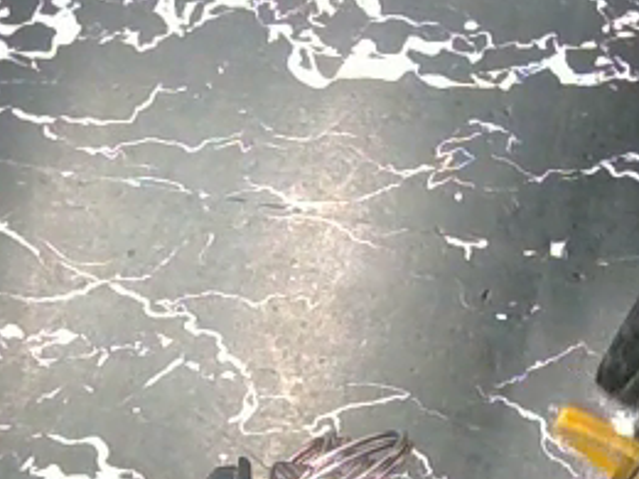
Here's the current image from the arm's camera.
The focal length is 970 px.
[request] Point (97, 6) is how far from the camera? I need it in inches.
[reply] 16.7 in.
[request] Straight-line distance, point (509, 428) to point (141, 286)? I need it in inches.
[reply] 6.1 in.
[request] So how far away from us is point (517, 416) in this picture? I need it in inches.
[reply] 14.1 in.
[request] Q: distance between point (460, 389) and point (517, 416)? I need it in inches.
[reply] 0.9 in.
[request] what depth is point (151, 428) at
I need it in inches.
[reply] 14.5 in.
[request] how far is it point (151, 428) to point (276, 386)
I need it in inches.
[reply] 2.0 in.
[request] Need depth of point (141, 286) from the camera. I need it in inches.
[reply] 15.2 in.
